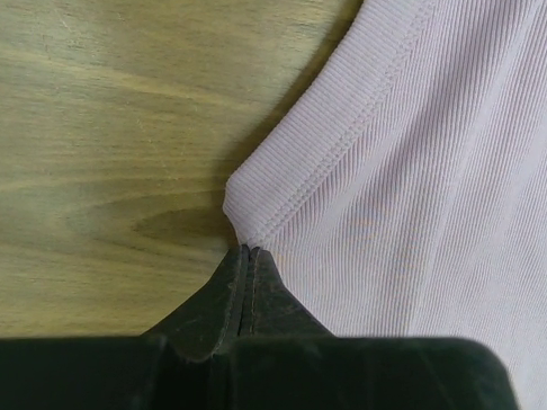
1. Less than 11 cm from the camera: is that where the spot at (446,64) is? True or false?
false
2. What's the range from the camera to the spot at (164,53)?
roughly 13.8 cm
3. From this vantage point, how far off is the spot at (505,230)?
roughly 20.0 cm
4. Compute the depth of the spot at (491,246) in camera coordinates.
roughly 20.1 cm
5. The spot at (375,327): more than 8.9 cm from the lens or not? True or false?
true
6. How far is the spot at (289,41) from where the picture was taken?
roughly 14.6 cm
7. what's the real distance the spot at (505,230) to the spot at (446,64)
roughly 8.4 cm
